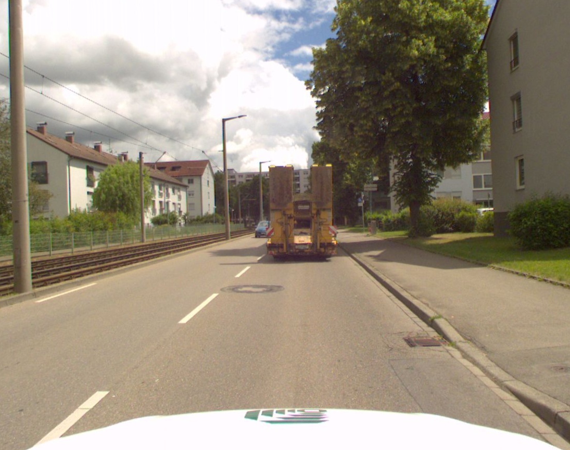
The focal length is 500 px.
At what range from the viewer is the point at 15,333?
6896 mm

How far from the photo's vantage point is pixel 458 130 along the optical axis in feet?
81.0

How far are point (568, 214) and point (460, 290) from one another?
758 centimetres

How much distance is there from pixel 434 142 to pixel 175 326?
72.6 feet

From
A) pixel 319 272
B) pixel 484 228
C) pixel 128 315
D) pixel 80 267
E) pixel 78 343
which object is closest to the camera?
pixel 78 343

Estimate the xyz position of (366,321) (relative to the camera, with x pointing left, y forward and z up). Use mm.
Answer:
(-1183, 7467, -1395)

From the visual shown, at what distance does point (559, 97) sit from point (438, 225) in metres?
14.6

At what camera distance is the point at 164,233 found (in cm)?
4635

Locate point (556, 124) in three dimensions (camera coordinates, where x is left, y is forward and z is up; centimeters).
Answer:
(-961, 1801, 353)

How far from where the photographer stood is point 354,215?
237 feet

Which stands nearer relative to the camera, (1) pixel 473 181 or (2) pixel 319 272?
(2) pixel 319 272

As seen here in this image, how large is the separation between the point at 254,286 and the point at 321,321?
13.8 ft

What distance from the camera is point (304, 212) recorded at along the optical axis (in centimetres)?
2908

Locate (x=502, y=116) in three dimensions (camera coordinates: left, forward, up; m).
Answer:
(-9.92, 23.18, 4.91)

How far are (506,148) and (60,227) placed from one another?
1016 inches

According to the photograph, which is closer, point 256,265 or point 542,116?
point 256,265

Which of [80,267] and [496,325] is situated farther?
[80,267]

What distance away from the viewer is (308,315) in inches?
315

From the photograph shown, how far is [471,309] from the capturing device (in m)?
7.55

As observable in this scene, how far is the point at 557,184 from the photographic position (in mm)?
18127

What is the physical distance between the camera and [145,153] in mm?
40333

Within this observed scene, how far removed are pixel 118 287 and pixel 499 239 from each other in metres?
15.3

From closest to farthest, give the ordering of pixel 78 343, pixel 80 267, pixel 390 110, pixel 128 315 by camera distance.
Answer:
pixel 78 343 < pixel 128 315 < pixel 80 267 < pixel 390 110
